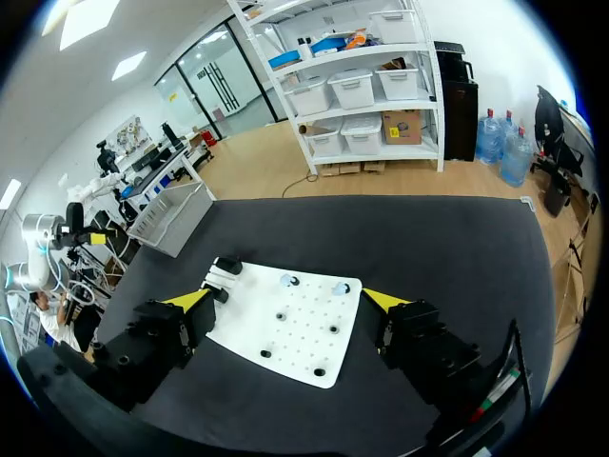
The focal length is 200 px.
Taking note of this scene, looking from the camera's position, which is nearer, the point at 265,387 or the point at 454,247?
the point at 265,387

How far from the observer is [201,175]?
305.1 centimetres

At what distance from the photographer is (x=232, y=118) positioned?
359.3cm

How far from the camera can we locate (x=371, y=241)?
0.991ft

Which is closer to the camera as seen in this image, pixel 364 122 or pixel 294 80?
pixel 364 122

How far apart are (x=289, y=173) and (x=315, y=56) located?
3.859 ft

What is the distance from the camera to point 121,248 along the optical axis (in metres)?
1.696

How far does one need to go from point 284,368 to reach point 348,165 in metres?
1.666

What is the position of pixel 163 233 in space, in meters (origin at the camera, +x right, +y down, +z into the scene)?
(-0.333, 0.030, 0.442)

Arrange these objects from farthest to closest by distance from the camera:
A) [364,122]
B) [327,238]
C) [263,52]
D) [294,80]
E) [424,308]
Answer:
[294,80]
[364,122]
[263,52]
[327,238]
[424,308]

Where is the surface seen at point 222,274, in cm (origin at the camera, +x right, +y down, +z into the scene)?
(-13.8, 10.3, 36.9)

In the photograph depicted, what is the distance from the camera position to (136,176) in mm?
1660

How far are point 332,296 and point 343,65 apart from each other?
1.780 m

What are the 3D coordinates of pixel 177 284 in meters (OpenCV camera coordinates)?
(-0.276, 0.149, 0.411)

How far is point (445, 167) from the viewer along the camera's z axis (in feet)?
4.076

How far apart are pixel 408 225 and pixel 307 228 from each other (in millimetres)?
182

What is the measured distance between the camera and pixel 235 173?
2511mm

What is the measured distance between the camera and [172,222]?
465mm

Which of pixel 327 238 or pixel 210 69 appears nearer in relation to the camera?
pixel 327 238

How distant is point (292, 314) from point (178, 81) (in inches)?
191.99

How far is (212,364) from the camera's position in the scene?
24.9cm

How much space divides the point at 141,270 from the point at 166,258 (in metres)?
0.153

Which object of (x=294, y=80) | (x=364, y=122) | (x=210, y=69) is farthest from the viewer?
(x=210, y=69)
